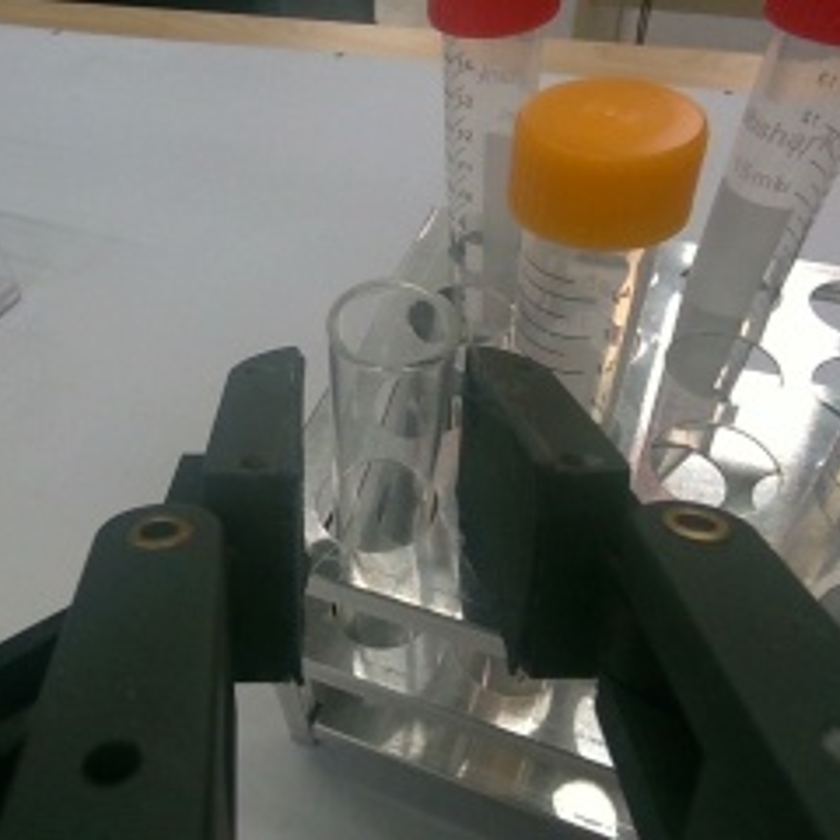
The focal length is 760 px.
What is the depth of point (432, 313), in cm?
8.6
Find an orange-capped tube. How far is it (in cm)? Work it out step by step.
Pixel: (610, 131)
Endpoints: (552, 366), (624, 77)
Size in pixels = √((624 − 552)² + (366 − 77)²) = 298 px
True size ≈ 3.4 cm
Depth = focal length × true size ÷ size in pixels = 760 × 3.4 ÷ 298 = 8.7 cm
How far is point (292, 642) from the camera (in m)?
0.079
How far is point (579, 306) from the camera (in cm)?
9.4
